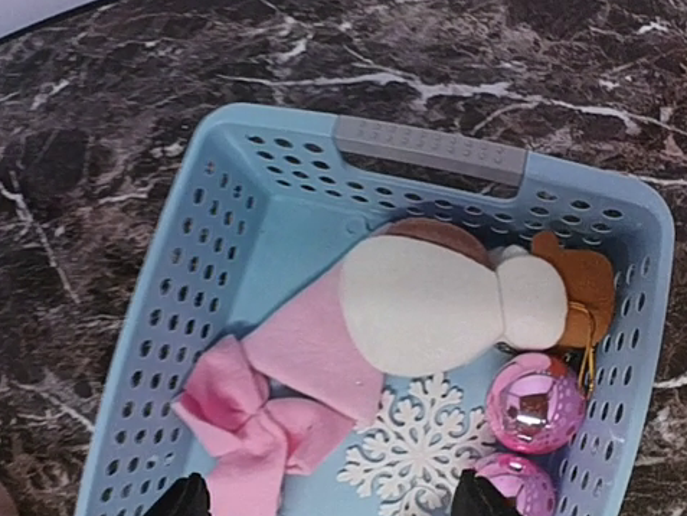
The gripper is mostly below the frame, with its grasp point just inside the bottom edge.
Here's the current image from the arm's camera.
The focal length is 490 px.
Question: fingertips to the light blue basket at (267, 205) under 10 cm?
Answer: No.

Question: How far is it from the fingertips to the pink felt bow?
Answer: 15.5 cm.

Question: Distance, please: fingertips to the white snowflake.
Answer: 15.5 cm.

